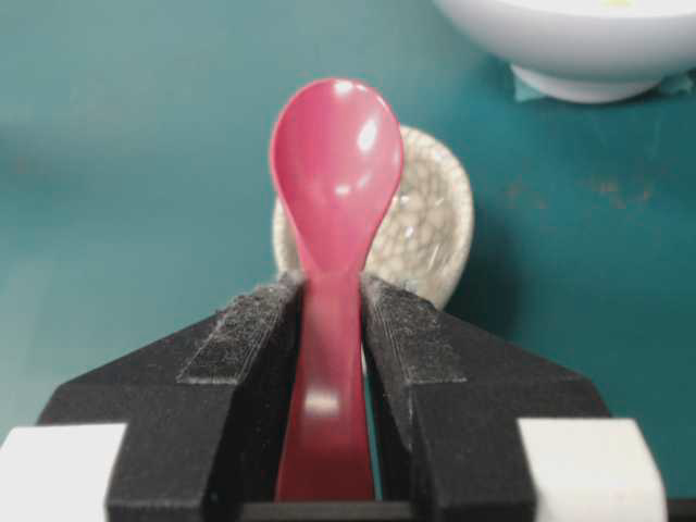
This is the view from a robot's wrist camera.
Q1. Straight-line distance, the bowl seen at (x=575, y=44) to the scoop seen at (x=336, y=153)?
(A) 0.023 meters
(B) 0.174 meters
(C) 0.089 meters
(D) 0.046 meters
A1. (C)

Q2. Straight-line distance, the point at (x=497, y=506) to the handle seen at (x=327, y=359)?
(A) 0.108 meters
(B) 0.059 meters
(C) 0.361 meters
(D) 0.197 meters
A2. (B)

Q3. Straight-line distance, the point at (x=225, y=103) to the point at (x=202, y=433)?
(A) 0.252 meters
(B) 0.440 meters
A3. (A)

